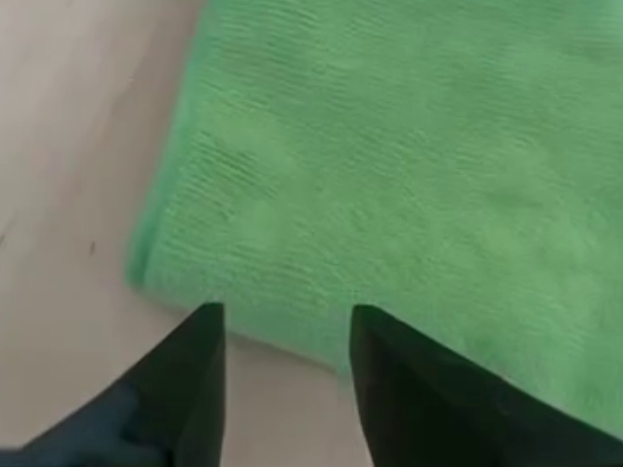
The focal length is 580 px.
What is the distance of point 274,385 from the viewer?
16.3 cm

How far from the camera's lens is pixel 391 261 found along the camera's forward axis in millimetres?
168

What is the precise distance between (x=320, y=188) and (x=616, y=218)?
9.7cm

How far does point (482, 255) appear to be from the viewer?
0.182 meters

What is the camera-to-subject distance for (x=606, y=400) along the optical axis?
0.183m

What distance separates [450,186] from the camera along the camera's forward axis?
181 mm

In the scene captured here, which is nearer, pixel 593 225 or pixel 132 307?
pixel 132 307

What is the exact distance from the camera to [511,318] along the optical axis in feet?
0.596

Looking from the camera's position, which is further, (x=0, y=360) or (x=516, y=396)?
(x=0, y=360)

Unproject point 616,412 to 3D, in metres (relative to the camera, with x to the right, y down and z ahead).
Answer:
(0.087, 0.052, 0.183)

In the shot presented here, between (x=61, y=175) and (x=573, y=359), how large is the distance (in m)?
0.161

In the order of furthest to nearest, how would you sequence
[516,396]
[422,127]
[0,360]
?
[422,127] → [0,360] → [516,396]

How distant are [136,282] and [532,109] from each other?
0.134 m

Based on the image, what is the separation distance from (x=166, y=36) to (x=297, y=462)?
13.2 centimetres

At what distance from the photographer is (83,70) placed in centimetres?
16.8

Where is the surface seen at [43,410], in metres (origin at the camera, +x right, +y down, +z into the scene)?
(-0.072, 0.048, 0.147)

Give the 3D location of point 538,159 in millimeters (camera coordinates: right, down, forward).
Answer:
(69, -23, 193)

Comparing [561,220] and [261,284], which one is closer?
[261,284]

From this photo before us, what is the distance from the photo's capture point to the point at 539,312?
0.185 metres

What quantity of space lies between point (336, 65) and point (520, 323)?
9.4 centimetres

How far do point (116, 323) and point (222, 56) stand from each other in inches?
3.27

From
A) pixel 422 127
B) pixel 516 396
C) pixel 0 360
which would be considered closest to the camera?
pixel 516 396

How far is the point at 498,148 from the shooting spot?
19.0cm
